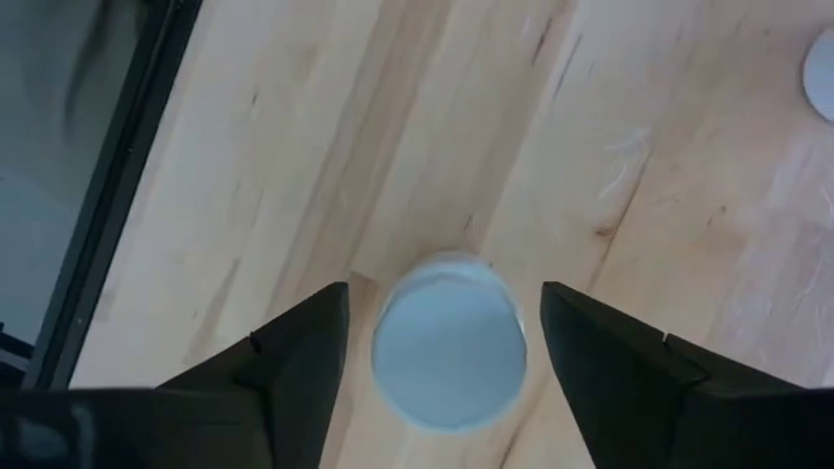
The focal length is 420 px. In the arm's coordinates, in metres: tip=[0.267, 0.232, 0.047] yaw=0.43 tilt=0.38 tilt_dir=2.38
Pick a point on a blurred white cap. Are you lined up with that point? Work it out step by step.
Blurred white cap: at (448, 357)
Spot straight below the gripper: (454, 305)
Offset right in the image ≈ -0.001 m
Offset up in the image ≈ -0.011 m
Image right, in the arm's axes = (cos(yaw), sin(yaw)) = (cos(0.43), sin(0.43)) = (0.909, 0.417)
Image up, in the arm's axes = (-sin(yaw), cos(yaw)) = (-0.417, 0.909)
Move = offset right × image right + offset up × image up = -0.001 × (0.909, 0.417) + (-0.011) × (-0.417, 0.909) = (0.004, -0.010) m
New position = tip + move = (0.267, 0.232) + (0.004, -0.010) = (0.271, 0.222) m
Length of the move = √(0.004² + (-0.010)²) = 0.011 m
Lined up (within 0.02 m)? 0.011 < 0.02, so yes
